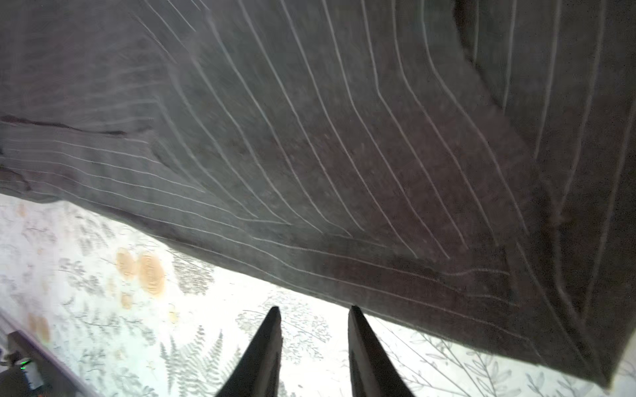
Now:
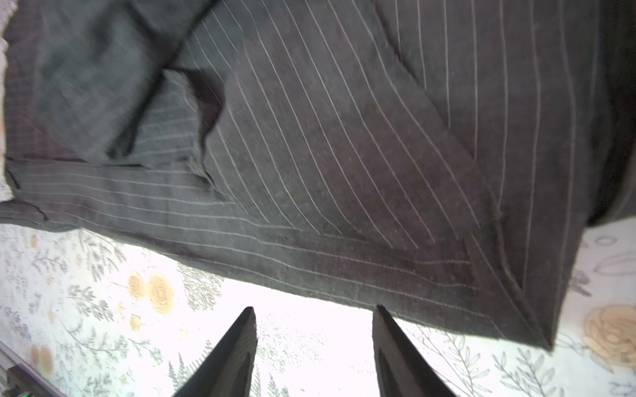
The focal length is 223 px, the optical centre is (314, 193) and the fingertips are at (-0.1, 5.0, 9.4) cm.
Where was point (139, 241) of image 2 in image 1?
[123, 218]
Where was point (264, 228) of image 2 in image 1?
[254, 222]
